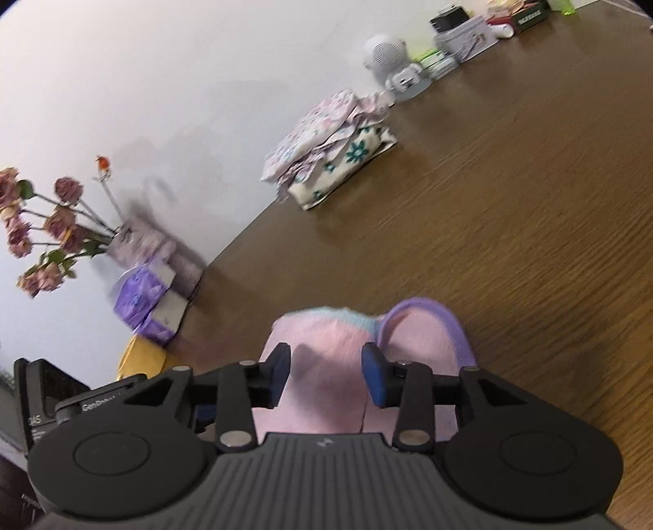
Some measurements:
(1) which one closer to camera, the point at (449, 118) or the counter near (509, 203)? Answer in a sentence.
Solution: That would be the counter near (509, 203).
(2) Determine whether the point at (423, 355) is positioned at a distance of less than 33 centimeters from the camera. True or false?
Solution: true
(3) how far is it the point at (182, 336) to the counter near (509, 203)
I need it in centimetres. Tell me briefly.
Solution: Looks like 57.6 centimeters.
